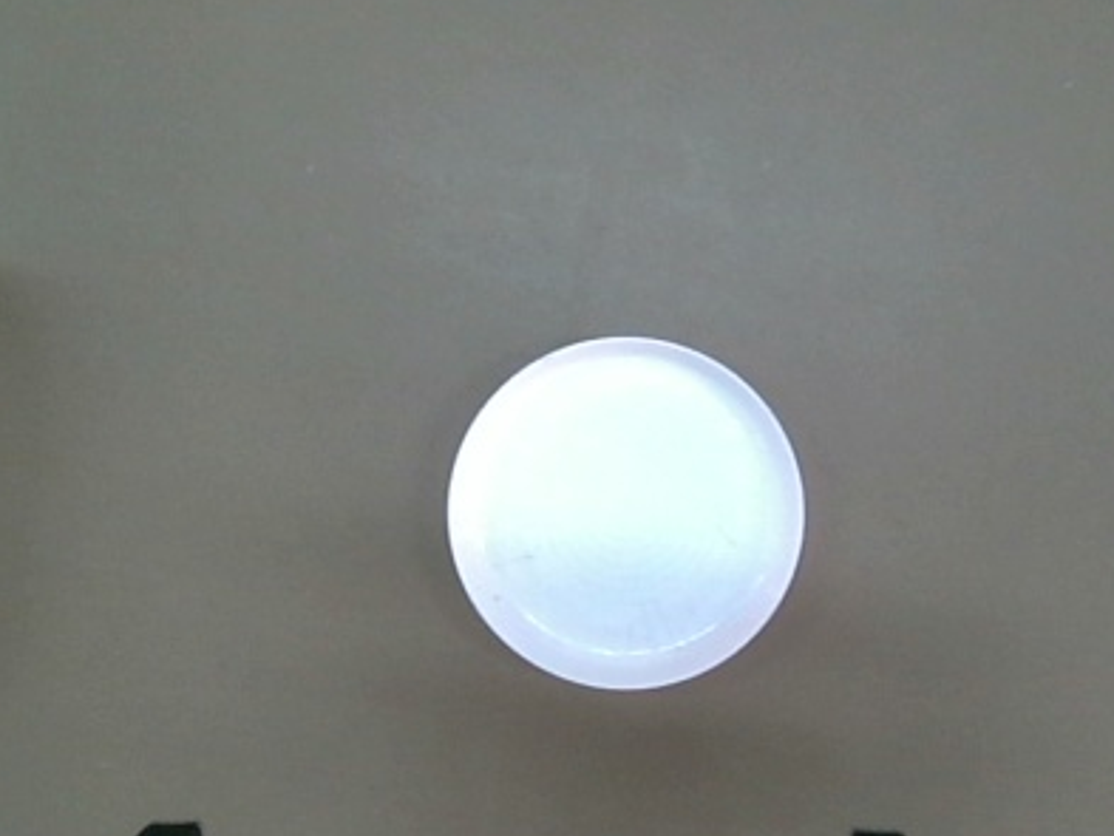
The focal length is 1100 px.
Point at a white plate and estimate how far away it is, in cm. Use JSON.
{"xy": [622, 483], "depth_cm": 58.7}
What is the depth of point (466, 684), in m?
0.604
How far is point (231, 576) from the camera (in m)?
0.605
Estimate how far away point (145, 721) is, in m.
0.612
